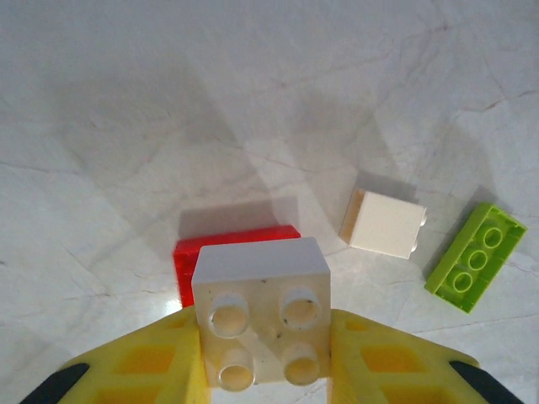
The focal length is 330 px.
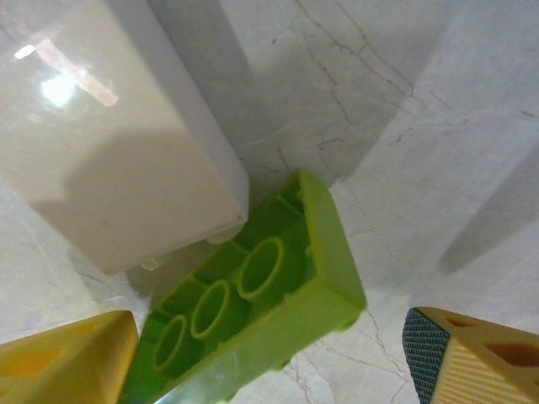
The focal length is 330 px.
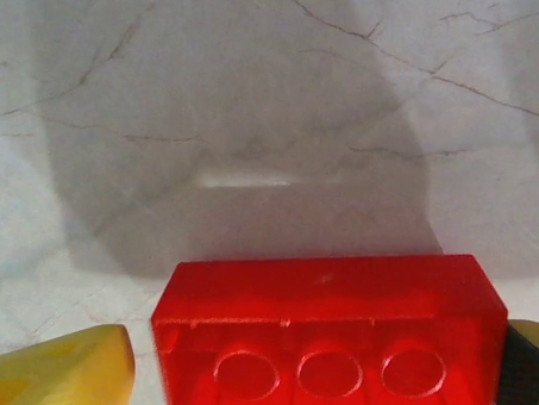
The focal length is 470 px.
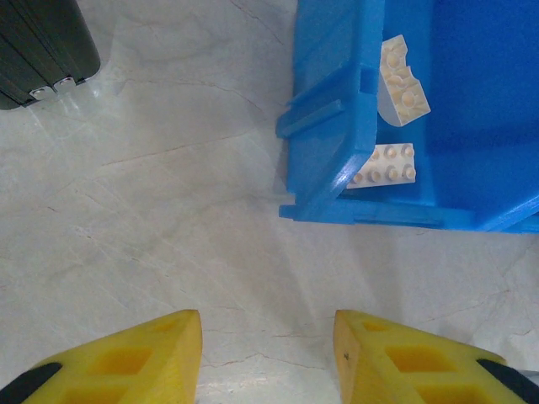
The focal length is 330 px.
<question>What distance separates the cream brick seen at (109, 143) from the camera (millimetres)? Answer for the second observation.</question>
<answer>Around 49 mm</answer>
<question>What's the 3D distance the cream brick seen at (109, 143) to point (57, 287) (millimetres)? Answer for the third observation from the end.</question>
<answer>Around 60 mm</answer>
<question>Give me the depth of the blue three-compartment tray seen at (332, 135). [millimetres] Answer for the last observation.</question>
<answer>Around 167 mm</answer>
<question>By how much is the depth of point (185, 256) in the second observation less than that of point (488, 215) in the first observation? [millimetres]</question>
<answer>114 mm</answer>
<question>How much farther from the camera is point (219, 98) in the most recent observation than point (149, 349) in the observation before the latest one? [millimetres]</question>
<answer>117 mm</answer>
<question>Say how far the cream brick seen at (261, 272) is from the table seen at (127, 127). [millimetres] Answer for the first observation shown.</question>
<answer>Around 123 mm</answer>
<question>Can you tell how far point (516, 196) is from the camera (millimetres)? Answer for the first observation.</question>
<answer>Around 208 mm</answer>
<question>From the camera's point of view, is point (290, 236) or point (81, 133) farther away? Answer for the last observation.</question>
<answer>Point (290, 236)</answer>
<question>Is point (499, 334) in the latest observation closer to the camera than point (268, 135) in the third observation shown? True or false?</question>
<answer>False</answer>
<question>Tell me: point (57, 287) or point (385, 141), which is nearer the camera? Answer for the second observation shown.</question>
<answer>Point (385, 141)</answer>
